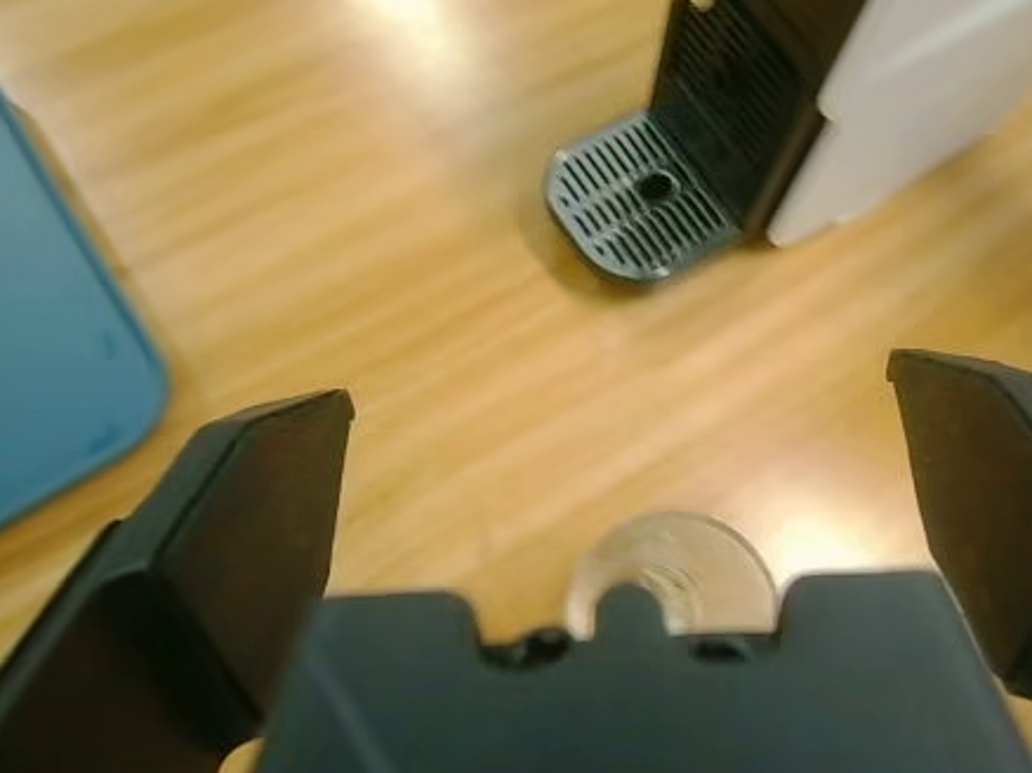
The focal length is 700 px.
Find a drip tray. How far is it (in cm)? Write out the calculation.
Pixel: (627, 199)
Opposite edges: (581, 139), (682, 269)
Span in the image = sqrt((682 - 581)^2 + (269 - 139)^2) = 165 px
True span: about 8.3 cm
Distance from the camera = focal length * true span / span in the image = 700 * 8.3 / 165 = 35.2 cm
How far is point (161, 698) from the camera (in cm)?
7.7
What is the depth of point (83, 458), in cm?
29.8
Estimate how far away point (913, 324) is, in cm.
36.8
